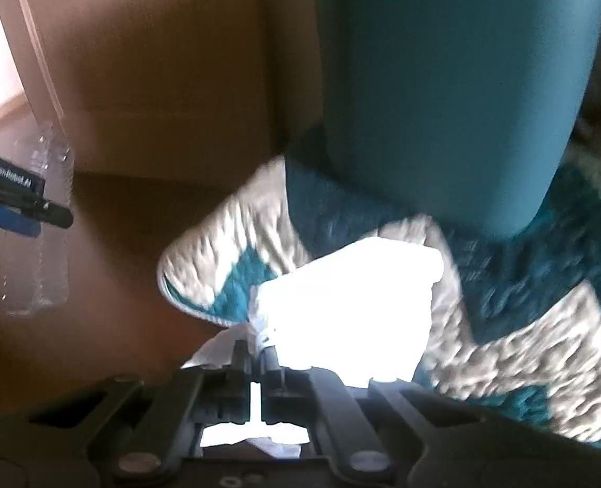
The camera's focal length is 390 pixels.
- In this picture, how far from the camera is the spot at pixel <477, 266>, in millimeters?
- around 262mm
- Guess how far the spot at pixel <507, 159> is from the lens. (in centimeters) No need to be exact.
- around 22cm
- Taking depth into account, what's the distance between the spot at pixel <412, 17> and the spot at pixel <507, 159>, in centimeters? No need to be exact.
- around 11cm
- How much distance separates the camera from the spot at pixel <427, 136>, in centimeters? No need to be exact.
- around 24cm
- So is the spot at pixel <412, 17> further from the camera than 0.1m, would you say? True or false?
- true
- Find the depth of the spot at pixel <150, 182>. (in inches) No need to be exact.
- around 40in
